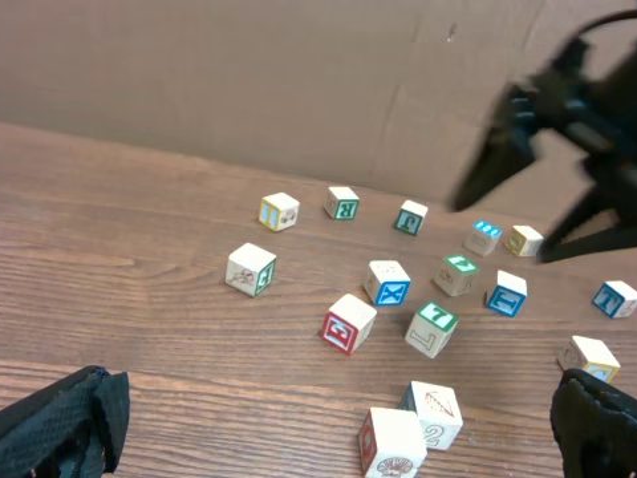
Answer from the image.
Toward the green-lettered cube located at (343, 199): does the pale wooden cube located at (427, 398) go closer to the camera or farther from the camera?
farther
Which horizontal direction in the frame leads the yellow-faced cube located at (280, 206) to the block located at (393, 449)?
right
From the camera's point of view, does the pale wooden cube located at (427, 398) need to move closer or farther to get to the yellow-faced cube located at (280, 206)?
farther
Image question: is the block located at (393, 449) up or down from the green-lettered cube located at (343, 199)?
down
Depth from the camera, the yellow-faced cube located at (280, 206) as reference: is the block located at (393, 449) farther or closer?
closer
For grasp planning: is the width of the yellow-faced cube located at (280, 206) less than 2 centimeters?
no
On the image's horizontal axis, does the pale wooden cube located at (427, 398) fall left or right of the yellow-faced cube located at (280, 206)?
right
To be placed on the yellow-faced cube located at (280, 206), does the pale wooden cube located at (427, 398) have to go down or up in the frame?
up
